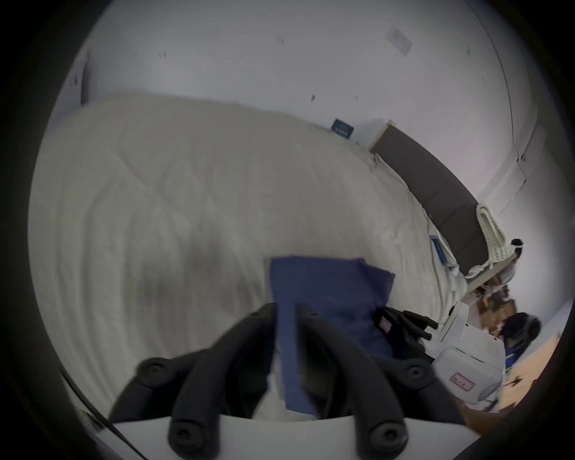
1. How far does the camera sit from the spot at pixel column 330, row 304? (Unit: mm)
~210 millimetres
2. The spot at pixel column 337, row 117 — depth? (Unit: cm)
~98.6 centimetres
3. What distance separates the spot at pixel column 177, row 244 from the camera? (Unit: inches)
~7.2 inches
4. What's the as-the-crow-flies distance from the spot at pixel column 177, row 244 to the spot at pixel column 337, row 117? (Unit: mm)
~1236 millimetres
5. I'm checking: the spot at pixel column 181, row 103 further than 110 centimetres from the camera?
No
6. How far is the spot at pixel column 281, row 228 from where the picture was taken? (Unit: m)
~0.276 metres
